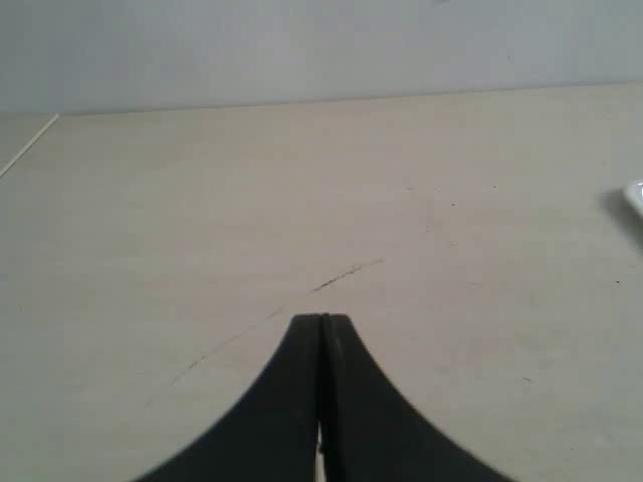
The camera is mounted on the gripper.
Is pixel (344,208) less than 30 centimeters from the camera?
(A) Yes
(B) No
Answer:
(B)
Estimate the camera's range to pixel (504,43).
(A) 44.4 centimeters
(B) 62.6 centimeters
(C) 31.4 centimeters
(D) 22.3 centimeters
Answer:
(B)
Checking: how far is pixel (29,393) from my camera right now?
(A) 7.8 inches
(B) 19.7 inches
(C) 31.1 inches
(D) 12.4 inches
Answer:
(D)
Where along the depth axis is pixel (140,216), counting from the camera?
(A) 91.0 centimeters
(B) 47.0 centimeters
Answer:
(B)
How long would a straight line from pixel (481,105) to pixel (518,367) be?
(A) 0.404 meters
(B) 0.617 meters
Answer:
(A)
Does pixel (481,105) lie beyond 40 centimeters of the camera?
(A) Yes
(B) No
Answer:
(A)
